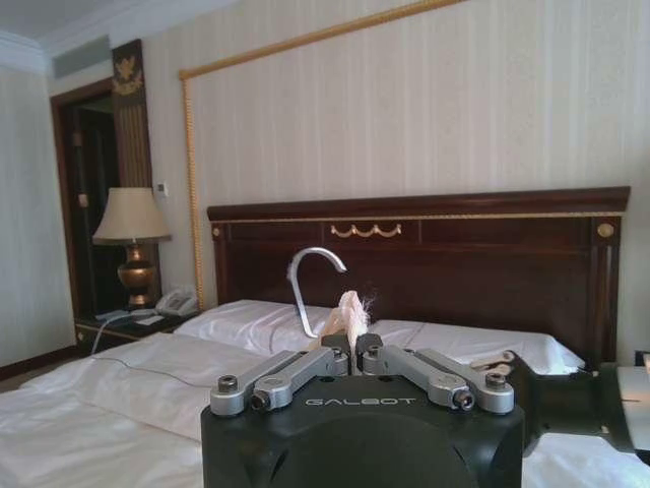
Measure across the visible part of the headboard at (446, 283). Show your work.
Physical size ≈ 189.2 cm
Endpoints: (219, 294), (618, 276)
Size in the image = sqrt((618 - 219)^2 + (294 - 276)^2) = 399 px
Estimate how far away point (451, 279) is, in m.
1.661
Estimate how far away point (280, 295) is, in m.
2.133
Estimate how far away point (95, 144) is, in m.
3.301
